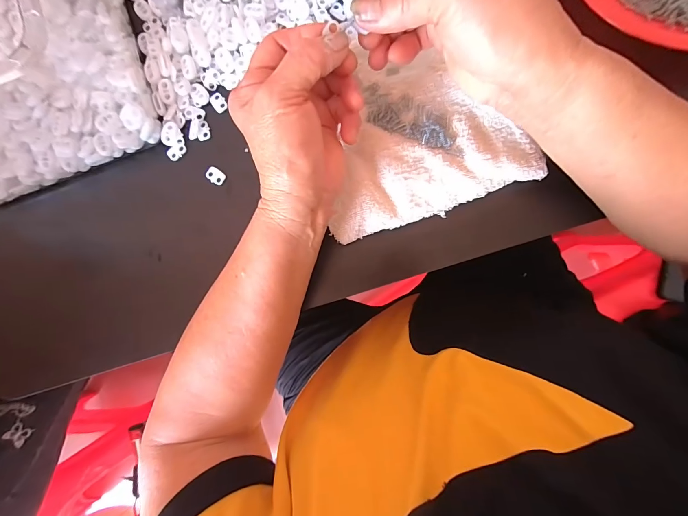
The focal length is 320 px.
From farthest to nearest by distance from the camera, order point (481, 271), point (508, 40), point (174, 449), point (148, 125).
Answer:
point (481, 271)
point (148, 125)
point (174, 449)
point (508, 40)

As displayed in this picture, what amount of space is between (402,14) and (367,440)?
261mm

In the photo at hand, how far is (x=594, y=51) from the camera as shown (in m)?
0.173

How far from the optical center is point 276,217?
0.218 m

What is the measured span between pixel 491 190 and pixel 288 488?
275 millimetres

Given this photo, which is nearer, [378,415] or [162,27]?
[378,415]

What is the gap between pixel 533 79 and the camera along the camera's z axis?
0.577 feet

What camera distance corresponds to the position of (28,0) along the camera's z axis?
17.6 centimetres

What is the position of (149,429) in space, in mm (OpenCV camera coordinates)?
(-154, 136, 254)

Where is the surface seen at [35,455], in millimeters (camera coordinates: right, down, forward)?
(-549, 351, 570)

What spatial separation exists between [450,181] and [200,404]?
262mm

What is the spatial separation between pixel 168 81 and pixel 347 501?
37.1 centimetres

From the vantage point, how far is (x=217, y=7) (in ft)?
0.984

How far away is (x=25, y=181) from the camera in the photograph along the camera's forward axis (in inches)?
12.08

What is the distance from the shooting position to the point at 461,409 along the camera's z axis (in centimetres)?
20.5

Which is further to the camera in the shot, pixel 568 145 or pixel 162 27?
pixel 162 27

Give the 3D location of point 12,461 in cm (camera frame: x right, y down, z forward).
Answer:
(-55.5, 34.1, 53.8)

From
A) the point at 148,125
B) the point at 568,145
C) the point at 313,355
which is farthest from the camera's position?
the point at 313,355

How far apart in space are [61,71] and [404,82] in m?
0.323

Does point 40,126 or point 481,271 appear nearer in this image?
point 40,126

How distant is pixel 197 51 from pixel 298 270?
23.7cm

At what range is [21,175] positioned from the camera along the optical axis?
1.004 feet

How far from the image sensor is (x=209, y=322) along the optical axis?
239 millimetres
